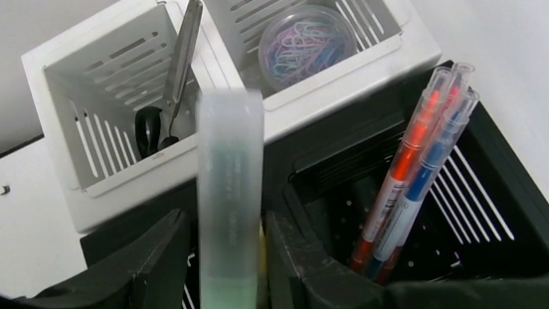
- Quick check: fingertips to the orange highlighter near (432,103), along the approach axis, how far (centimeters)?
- Roughly 3.5 cm
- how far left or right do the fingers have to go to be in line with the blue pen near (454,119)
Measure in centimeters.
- Right 8.8 cm
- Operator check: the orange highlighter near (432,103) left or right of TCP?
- Right
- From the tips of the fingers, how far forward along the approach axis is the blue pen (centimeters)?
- Roughly 2.8 cm
